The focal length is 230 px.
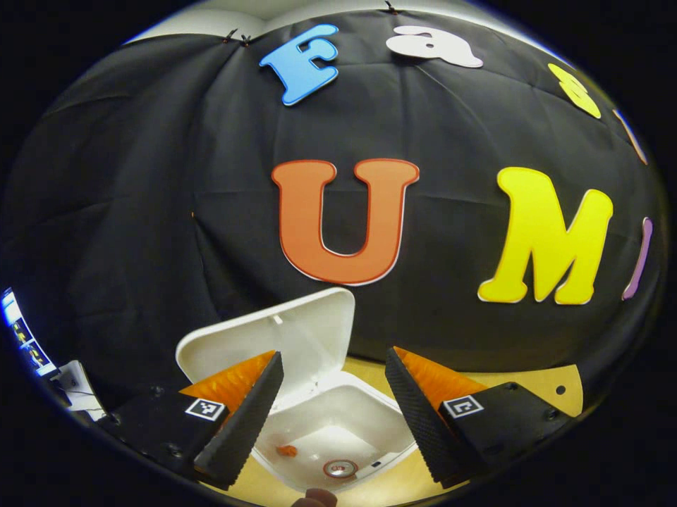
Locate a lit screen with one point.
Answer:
(23, 331)

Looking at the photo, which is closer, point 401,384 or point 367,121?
point 401,384

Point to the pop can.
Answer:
(340, 467)

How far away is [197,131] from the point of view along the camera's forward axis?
476mm

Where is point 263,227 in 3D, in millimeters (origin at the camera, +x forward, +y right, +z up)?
(486, -169, 66)

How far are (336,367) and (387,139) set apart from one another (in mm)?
431

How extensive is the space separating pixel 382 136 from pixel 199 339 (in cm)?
42.9

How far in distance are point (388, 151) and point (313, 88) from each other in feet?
0.84

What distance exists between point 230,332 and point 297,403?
174mm

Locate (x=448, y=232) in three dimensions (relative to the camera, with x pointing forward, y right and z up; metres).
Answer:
(0.356, 0.190, 0.042)

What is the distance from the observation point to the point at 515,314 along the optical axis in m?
0.33

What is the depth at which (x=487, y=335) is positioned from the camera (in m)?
0.37

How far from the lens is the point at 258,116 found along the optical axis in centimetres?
43.4

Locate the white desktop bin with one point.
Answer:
[340, 415]

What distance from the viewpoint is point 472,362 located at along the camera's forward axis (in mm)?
405

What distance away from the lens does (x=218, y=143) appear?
47.4 cm

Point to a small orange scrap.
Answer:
(286, 451)

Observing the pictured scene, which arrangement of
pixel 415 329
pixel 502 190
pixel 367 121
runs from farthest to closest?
pixel 415 329 > pixel 367 121 > pixel 502 190

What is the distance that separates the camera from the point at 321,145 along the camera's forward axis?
15.87 inches

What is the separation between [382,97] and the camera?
34.0 cm

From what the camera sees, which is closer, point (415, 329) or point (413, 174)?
point (413, 174)
